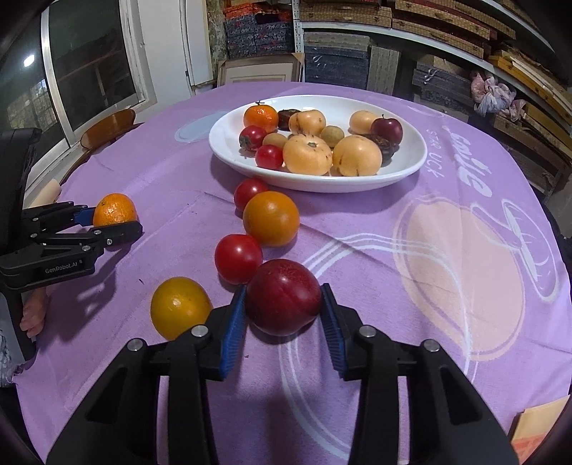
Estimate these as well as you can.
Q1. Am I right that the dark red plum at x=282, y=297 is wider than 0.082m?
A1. nope

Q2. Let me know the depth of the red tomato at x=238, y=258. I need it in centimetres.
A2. 12.4

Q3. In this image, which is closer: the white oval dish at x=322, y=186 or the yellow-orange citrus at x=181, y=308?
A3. yellow-orange citrus

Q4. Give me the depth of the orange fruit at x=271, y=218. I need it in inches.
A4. 5.3

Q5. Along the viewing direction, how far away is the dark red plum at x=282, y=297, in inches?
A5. 3.9

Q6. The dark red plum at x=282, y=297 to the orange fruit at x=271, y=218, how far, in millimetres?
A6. 54

